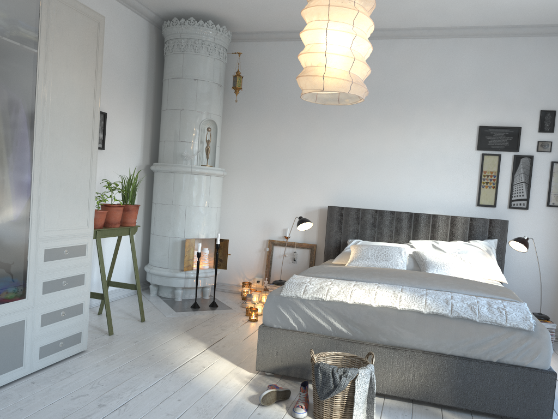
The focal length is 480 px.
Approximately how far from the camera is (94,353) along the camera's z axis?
318cm

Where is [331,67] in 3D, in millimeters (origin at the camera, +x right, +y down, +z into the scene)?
(224, -649, 2078)

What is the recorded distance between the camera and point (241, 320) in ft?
13.9

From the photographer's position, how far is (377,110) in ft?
16.0

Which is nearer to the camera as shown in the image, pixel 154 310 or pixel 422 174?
pixel 154 310

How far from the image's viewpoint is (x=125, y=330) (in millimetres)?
3698

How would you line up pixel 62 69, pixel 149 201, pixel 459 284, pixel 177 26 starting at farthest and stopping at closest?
pixel 149 201 → pixel 177 26 → pixel 459 284 → pixel 62 69

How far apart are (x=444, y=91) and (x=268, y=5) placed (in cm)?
187

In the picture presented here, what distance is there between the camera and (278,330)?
2.94 metres

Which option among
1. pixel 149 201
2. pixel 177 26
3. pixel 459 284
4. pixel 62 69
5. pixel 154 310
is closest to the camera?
pixel 62 69

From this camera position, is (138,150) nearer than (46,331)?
No

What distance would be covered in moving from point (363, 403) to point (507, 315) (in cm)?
93

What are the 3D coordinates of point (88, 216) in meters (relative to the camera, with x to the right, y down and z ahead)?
(-1.23, -0.01, 3.10)

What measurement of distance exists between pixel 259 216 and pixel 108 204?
5.99 ft

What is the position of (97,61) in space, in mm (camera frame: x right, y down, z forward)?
(-1148, -993, 3060)

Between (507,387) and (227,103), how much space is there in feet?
12.9

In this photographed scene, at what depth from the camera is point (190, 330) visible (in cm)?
383

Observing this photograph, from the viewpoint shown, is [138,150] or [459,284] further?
[138,150]

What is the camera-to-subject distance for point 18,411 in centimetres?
233

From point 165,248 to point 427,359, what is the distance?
2.87m

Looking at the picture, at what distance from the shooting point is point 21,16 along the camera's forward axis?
398 centimetres

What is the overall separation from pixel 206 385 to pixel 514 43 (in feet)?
13.3

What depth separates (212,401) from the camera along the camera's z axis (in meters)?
2.58
